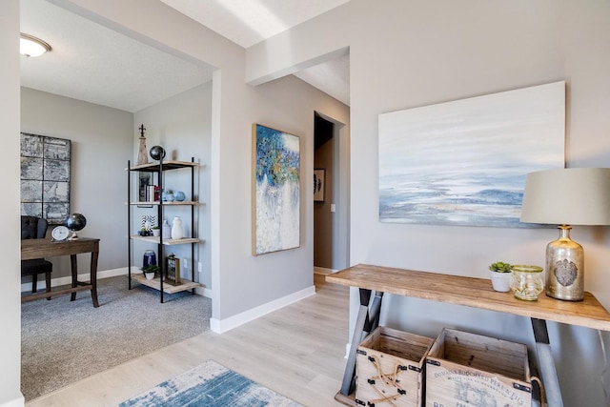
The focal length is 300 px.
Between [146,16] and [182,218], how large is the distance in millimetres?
2442

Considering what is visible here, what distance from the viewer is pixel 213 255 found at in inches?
106

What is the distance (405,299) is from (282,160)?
6.19ft

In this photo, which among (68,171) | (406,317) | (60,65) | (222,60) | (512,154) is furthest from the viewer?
(68,171)

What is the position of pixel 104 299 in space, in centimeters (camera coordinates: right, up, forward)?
(-228, -110, 344)

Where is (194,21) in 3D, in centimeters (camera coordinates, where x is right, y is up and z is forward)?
(-87, 144, 239)

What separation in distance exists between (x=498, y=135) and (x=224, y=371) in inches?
85.9

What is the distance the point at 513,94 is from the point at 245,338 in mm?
2479

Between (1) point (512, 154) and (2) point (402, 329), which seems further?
(2) point (402, 329)

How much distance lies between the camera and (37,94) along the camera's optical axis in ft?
12.7

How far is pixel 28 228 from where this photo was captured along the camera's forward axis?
3529 mm

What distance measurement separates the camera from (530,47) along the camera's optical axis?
5.13ft

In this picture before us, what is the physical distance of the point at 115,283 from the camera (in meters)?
4.11

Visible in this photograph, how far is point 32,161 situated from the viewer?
3.78 metres

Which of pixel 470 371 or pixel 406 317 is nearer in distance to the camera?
pixel 470 371

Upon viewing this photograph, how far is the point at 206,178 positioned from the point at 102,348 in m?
1.98

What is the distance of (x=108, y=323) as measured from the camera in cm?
277

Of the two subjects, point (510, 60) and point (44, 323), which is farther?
point (44, 323)

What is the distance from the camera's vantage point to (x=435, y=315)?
183cm

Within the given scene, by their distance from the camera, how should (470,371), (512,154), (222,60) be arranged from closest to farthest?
(470,371), (512,154), (222,60)

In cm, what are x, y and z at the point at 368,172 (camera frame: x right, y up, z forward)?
(44, 22, 208)

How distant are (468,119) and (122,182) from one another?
478cm

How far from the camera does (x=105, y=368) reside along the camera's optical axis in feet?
6.66
